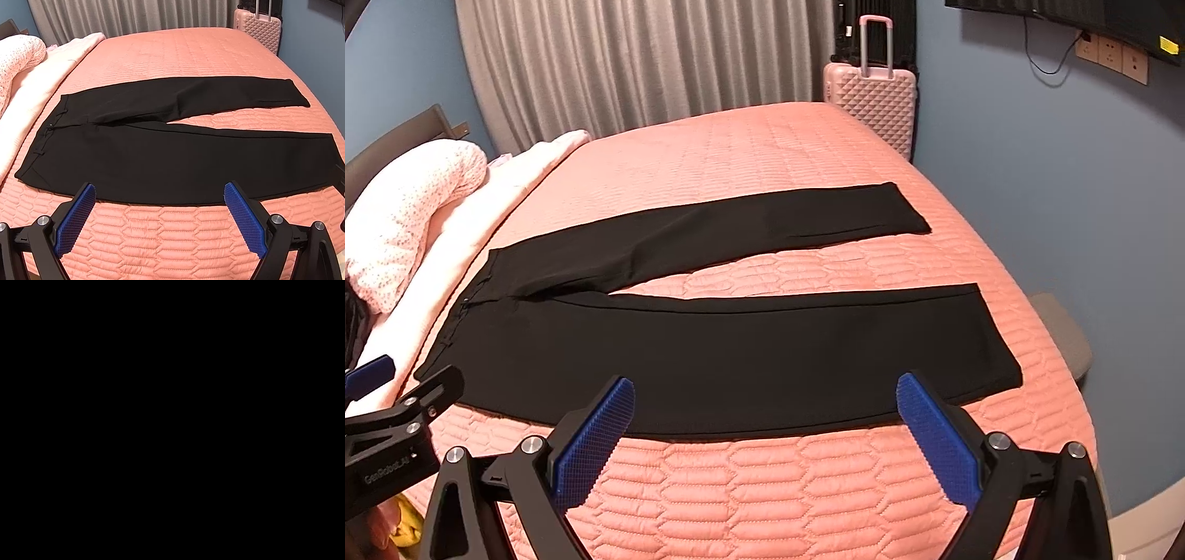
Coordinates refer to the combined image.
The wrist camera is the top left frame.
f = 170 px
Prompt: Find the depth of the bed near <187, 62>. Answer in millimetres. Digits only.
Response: 693

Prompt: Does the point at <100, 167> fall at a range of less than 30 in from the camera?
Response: Yes

